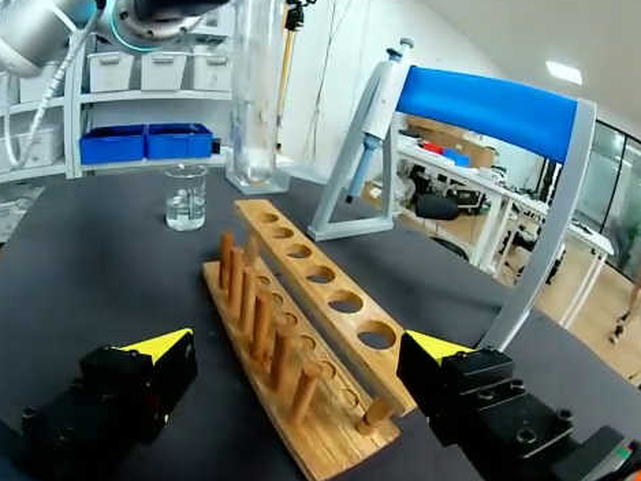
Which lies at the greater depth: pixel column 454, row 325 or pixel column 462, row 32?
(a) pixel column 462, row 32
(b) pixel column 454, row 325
a
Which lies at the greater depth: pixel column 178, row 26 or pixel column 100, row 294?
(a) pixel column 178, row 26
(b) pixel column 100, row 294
b
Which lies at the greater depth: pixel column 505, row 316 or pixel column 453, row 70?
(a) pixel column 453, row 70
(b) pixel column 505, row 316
a
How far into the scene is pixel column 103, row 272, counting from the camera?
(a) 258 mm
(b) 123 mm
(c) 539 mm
a
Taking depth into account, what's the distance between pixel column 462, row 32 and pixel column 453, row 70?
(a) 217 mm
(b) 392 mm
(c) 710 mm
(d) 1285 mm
c
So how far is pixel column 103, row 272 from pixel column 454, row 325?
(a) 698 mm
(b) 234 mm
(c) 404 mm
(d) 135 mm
c
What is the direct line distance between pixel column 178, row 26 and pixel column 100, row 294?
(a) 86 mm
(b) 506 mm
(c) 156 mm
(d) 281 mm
d
